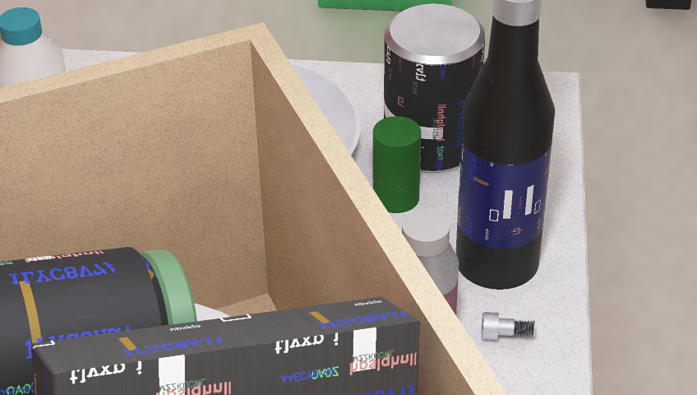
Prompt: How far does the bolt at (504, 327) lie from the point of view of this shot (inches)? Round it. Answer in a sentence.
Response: Its depth is about 38 inches.

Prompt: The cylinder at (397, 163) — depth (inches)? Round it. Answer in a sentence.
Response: It's 41 inches away.

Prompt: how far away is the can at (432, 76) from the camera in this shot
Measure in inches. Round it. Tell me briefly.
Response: Maybe 41 inches.

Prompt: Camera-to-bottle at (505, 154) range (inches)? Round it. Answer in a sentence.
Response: I'd estimate 37 inches.

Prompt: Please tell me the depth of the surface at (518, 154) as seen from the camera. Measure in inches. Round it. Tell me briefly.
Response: Roughly 37 inches.

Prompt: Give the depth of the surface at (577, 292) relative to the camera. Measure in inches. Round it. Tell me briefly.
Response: 40 inches or so.

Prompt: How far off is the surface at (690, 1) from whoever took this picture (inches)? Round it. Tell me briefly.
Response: 99 inches, roughly.

